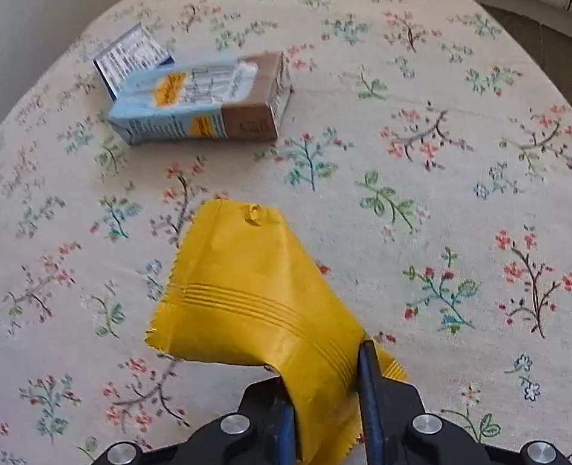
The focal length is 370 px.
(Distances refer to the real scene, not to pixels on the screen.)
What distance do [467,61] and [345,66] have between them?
9.6cm

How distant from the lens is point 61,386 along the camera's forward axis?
0.178 metres

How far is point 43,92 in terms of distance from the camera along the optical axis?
34.4cm

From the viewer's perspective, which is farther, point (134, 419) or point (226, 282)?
point (134, 419)

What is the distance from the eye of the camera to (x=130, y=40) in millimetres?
291

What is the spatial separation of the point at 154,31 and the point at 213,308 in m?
0.337

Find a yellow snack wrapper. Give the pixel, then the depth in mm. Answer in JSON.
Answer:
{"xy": [253, 299], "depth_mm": 103}

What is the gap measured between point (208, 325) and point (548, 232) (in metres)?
0.181

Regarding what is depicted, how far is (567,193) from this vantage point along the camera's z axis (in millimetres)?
178

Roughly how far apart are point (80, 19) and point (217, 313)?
662 millimetres

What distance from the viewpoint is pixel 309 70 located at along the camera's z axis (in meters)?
0.251

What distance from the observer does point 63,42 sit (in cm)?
49.3

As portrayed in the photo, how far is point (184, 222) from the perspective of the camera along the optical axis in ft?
0.698

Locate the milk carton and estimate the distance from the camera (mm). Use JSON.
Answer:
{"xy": [199, 104], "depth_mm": 214}

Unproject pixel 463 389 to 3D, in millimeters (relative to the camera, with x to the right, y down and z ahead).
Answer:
(79, 70, 142)

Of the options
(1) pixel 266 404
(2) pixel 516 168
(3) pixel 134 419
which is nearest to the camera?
(1) pixel 266 404

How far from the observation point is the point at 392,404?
82 millimetres

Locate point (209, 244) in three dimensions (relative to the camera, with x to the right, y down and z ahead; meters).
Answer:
(-0.024, 0.004, 0.115)

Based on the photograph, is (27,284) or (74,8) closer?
(27,284)
